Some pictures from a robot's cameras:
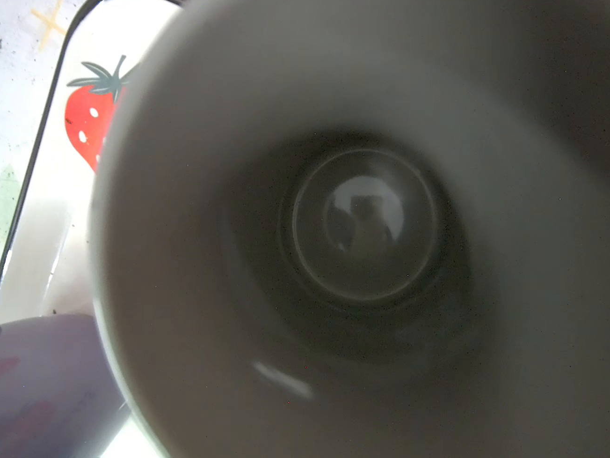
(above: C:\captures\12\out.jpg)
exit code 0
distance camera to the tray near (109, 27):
15.9 centimeters.
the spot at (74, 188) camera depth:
17.9 centimeters.
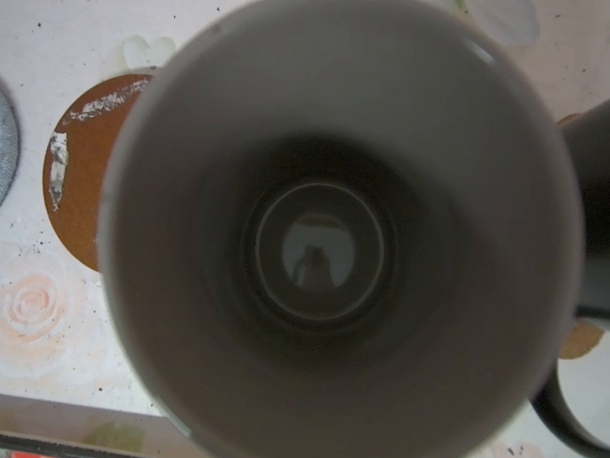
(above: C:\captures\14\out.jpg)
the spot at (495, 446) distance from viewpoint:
17.1 centimeters.
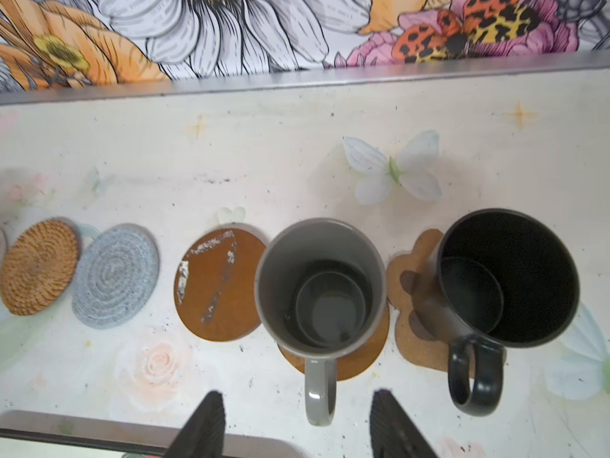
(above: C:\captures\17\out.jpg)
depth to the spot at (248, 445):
28.0 centimeters.
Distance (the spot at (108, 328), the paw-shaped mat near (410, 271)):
32.1 centimeters.
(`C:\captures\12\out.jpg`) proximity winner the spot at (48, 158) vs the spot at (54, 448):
The spot at (54, 448).
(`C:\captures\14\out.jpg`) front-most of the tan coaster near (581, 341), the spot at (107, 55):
The tan coaster near (581, 341).
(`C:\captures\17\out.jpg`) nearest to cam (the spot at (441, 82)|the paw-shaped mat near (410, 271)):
The paw-shaped mat near (410, 271).
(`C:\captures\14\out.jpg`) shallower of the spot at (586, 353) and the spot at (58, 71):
The spot at (586, 353).
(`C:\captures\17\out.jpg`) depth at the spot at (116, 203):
38.9 centimeters.
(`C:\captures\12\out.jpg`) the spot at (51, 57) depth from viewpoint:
18.4 centimeters.
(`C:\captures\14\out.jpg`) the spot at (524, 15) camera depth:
18.1 centimeters.
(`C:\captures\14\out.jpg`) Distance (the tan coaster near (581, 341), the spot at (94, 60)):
31.6 centimeters.
